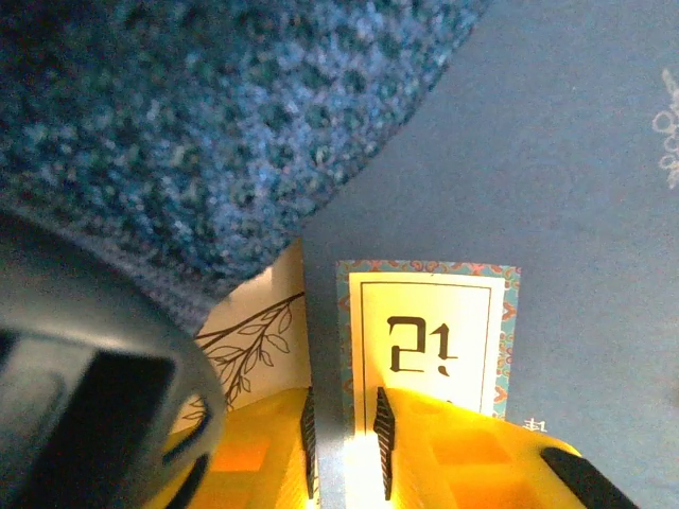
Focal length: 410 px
Q1. Give me the range from the camera to the spot at pixel [522, 415]. No need to be exact.
A1. Its depth is about 96 millimeters.

Q2. What's the distance to the spot at pixel [533, 280] from the camera position? No need to be exact.
A2. 89 millimeters.

Q3. what is distance of the spot at pixel [567, 424] to the camera
No need to be exact.
A3. 98 millimeters or so.

Q4. Under 44 millimeters from the camera, the spot at pixel [503, 66]? Write 1 for yes and 0 for no.
A4. 0

Q5. What's the length of the vector from the spot at pixel [592, 134] to the spot at pixel [410, 375]? No need to be exact.
A5. Straight line: 64 millimeters.

Q6. Depth estimate for the spot at pixel [410, 375], please. No need to be exact.
A6. It's 95 millimeters away.

Q7. what depth is the spot at pixel [592, 134] at
No need to be exact.
A7. Roughly 81 millimeters.

Q8. Camera-to-spot at pixel [566, 174] range? No need to be exact.
A8. 83 millimeters or so.

